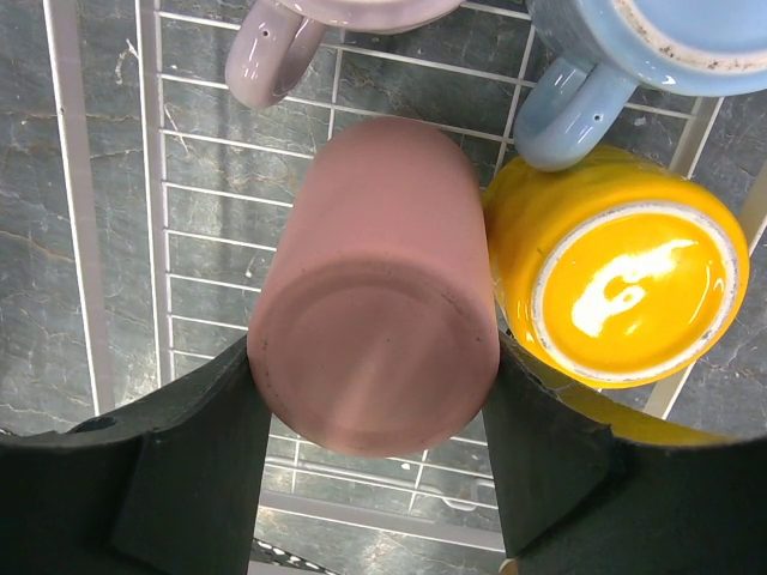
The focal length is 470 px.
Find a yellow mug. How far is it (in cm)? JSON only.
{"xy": [618, 262], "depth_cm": 15.8}
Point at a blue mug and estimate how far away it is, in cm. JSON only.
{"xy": [680, 47], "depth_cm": 13.0}
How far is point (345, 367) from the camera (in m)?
0.110
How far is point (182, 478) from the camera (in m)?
0.075
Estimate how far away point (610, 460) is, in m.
0.063
